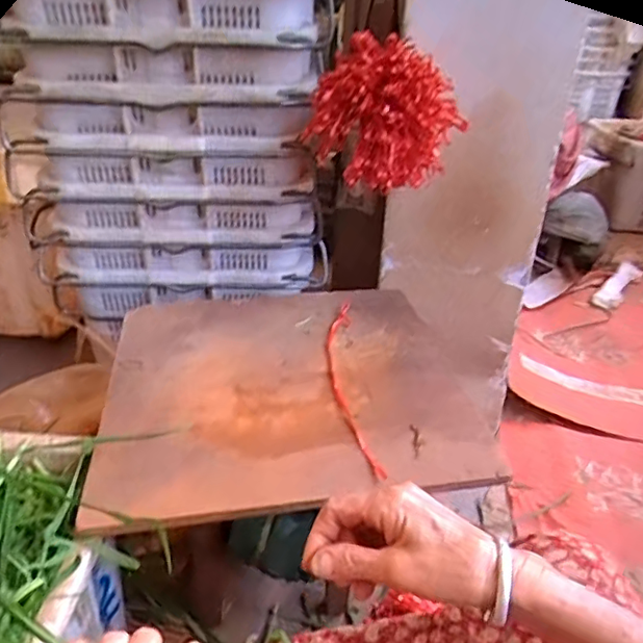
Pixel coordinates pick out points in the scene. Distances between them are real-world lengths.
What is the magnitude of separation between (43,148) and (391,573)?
973 millimetres

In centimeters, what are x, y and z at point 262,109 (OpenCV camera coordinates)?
(-10.4, -37.5, 102.9)

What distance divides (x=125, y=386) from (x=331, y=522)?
0.439 metres

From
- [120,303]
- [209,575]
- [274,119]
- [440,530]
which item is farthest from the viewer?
[120,303]

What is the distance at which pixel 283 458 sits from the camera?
63.9cm

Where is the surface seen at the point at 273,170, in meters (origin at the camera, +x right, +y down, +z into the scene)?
(-0.090, -0.282, 1.084)

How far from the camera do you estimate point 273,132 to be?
1050mm

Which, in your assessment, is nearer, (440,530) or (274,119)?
(440,530)

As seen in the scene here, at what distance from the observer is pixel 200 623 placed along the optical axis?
0.876 metres

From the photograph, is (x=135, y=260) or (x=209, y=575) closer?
(x=209, y=575)

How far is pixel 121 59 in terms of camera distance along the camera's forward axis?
96.5cm

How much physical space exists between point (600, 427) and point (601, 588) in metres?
1.091

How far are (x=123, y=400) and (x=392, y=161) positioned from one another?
0.554 metres

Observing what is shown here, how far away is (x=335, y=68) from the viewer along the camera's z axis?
954 millimetres

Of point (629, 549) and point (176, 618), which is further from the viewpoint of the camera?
point (629, 549)

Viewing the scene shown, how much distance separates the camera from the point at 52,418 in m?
1.166

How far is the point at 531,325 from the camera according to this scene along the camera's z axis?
1977mm

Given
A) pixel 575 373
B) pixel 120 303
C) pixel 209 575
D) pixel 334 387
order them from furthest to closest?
1. pixel 575 373
2. pixel 120 303
3. pixel 209 575
4. pixel 334 387

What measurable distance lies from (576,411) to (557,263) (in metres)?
1.236

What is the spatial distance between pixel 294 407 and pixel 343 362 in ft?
0.406

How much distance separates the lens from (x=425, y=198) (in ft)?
3.469

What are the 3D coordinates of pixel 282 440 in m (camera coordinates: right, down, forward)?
(-0.044, 0.135, 0.660)

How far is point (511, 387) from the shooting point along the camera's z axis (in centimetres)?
140.1
